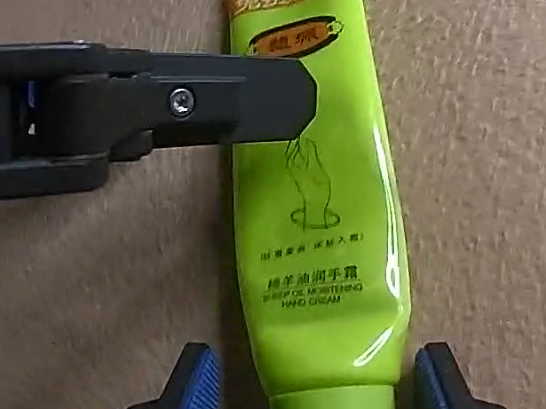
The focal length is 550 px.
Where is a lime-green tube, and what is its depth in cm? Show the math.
Location: (322, 267)
Endpoints: (234, 225), (399, 207)
Apparent span = sqrt((399 - 234)^2 + (225 - 207)^2) = 166 px
True span ≈ 4.0 cm
Depth = focal length * true span / apparent span = 550 * 4.0 / 166 = 13.3 cm
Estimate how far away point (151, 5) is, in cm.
18.8
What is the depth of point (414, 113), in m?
0.144
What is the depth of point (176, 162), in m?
0.163
